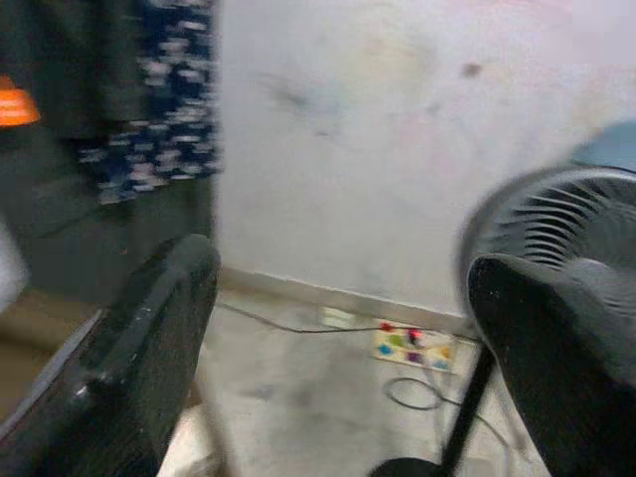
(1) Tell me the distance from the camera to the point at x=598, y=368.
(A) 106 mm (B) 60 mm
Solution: B
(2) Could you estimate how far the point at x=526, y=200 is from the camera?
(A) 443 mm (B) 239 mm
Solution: A
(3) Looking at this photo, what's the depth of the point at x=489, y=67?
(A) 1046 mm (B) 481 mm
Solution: A
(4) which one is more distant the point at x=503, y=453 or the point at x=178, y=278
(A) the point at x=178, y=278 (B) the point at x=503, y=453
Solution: B
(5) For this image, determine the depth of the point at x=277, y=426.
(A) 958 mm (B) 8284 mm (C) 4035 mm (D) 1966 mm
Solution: A
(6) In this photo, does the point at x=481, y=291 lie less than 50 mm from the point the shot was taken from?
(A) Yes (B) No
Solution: B
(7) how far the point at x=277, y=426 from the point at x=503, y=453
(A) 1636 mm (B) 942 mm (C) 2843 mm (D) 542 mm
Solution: D
